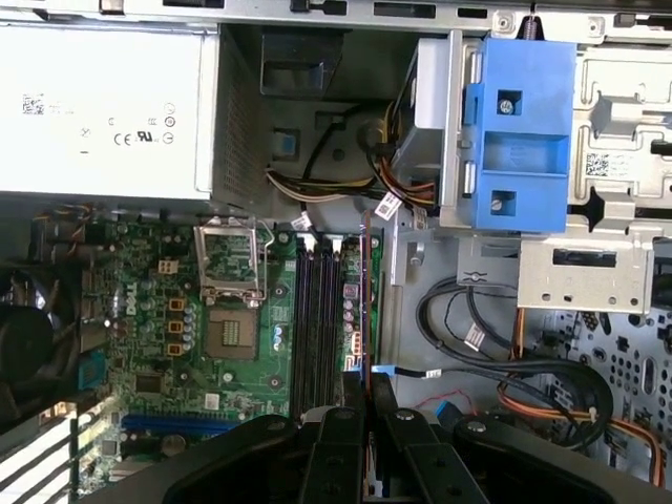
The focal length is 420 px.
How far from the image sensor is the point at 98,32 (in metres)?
0.190

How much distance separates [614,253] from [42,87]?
10.84 inches

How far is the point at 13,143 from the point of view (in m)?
0.193

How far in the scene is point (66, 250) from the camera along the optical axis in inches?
11.55

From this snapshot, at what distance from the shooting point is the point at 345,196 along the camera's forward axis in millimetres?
342

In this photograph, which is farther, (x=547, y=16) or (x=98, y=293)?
(x=98, y=293)

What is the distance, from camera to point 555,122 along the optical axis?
0.580ft

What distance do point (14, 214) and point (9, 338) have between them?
80mm

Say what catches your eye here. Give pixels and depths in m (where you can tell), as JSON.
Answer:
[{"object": "ram", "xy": [364, 294]}, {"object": "CPU socket", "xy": [229, 336], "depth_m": 0.338}]

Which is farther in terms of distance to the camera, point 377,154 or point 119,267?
point 119,267

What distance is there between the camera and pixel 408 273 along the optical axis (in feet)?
1.141

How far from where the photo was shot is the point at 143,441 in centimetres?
33.9

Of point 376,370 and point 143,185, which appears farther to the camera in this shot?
point 376,370

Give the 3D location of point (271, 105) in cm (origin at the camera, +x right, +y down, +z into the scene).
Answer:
(-5.2, -12.0, 32.9)

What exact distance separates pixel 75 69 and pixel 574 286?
0.252m

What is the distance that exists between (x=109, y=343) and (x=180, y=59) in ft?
0.820

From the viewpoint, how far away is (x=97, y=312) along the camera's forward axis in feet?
1.112

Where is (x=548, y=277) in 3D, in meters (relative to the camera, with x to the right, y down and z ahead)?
(0.096, 0.009, 0.188)
